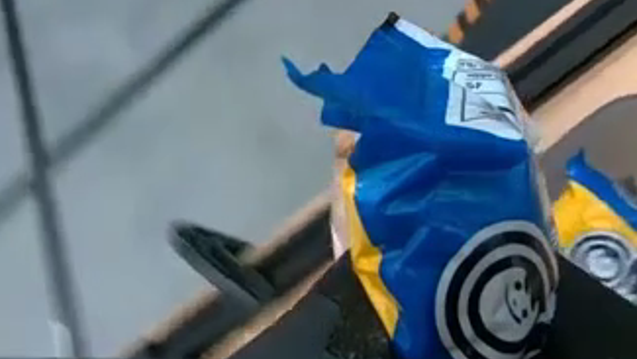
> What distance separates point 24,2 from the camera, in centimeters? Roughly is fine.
229
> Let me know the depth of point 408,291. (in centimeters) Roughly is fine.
7
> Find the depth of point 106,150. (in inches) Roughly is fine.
71
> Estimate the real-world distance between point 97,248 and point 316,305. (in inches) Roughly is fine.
68
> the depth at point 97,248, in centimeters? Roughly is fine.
170
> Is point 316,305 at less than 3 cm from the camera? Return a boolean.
false
